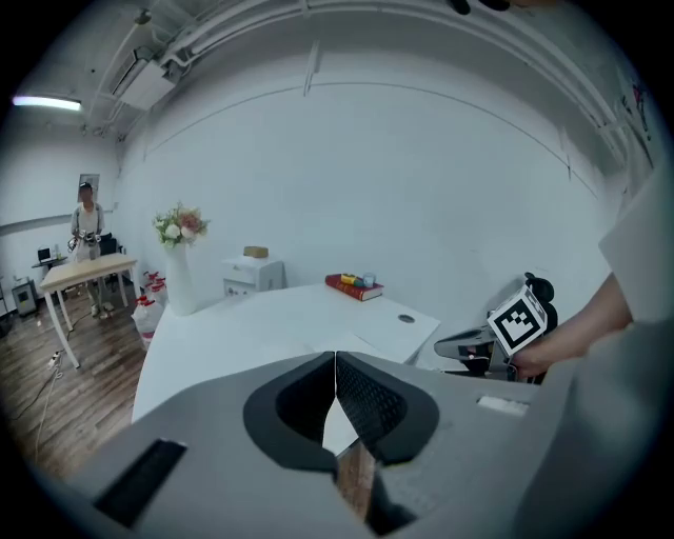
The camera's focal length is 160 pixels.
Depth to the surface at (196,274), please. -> Around 1316 millimetres.
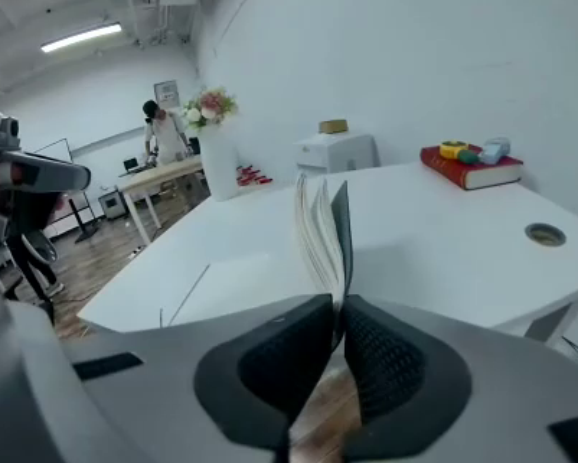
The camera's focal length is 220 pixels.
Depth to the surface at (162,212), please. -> Around 3677 millimetres.
